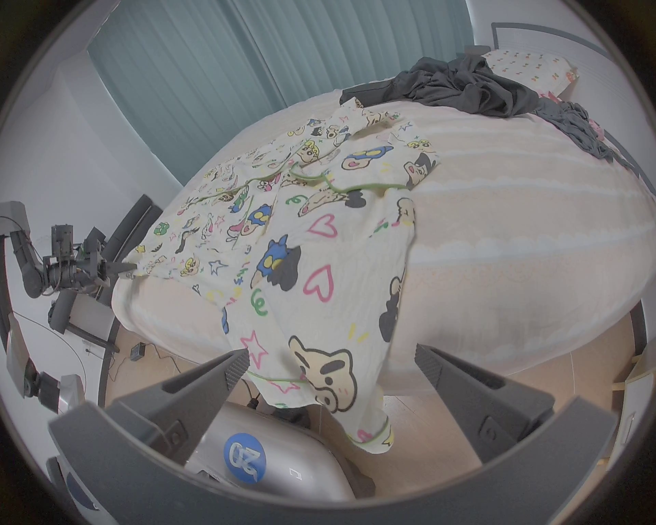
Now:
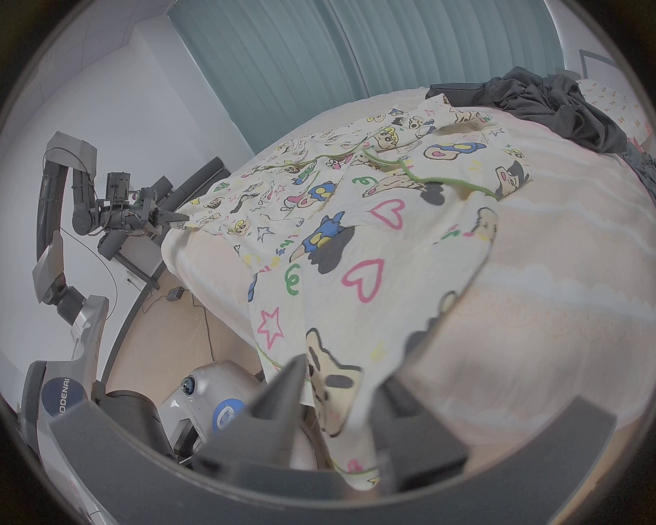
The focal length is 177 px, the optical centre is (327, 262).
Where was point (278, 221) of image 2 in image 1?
[227, 253]
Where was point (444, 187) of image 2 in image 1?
[363, 191]
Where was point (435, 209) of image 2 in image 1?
[360, 211]
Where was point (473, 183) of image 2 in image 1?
[386, 182]
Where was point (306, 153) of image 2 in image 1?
[236, 178]
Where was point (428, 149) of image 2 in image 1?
[345, 161]
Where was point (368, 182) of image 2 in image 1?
[299, 200]
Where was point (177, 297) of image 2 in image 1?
[141, 354]
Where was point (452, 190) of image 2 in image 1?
[370, 192]
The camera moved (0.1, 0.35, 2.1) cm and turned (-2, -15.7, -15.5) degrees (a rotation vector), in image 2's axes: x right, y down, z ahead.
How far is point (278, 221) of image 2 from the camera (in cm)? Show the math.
Same point in image 1: (227, 253)
Lens distortion: too large to triangulate
Depth ≈ 18.0 cm
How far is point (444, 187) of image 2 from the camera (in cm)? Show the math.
Same point in image 1: (363, 191)
Lens distortion: too large to triangulate
Depth ≈ 9.8 cm
